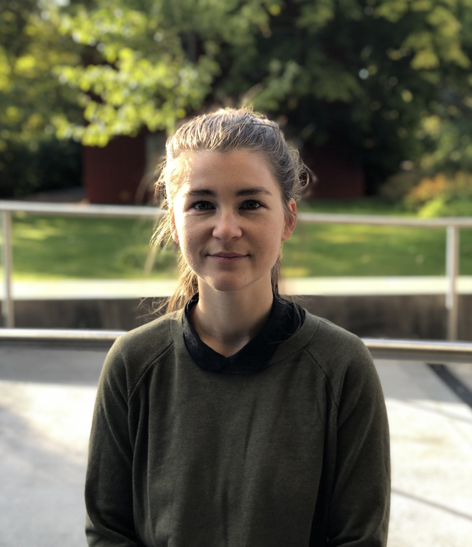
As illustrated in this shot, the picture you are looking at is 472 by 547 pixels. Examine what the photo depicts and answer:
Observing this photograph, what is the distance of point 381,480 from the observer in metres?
1.20

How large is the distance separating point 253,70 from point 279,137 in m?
12.8

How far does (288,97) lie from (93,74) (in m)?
8.05

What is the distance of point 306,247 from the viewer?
970cm

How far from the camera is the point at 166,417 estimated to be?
1250 millimetres

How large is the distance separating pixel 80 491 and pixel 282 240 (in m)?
1.55

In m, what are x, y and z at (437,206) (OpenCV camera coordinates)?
(3.53, -1.17, 12.42)

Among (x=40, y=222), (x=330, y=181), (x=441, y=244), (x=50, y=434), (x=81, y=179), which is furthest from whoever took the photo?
(x=81, y=179)

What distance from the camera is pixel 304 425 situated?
1198mm

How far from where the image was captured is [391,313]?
5.36 m

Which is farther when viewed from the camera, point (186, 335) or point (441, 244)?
point (441, 244)

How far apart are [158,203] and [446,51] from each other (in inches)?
406

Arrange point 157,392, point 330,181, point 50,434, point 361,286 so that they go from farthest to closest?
point 330,181, point 361,286, point 50,434, point 157,392

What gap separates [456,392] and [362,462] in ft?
7.91

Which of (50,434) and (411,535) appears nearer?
(411,535)

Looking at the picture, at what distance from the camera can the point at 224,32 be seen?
9802 millimetres

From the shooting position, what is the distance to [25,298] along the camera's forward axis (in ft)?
16.6

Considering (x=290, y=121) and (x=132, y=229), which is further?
(x=290, y=121)

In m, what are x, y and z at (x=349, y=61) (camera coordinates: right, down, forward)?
(2.40, -4.46, 14.96)

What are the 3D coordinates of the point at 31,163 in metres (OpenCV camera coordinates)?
(-6.61, -3.54, 22.97)

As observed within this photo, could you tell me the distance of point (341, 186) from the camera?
59.9 feet

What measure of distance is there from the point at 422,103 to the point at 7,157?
12922mm

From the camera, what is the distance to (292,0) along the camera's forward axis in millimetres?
14408
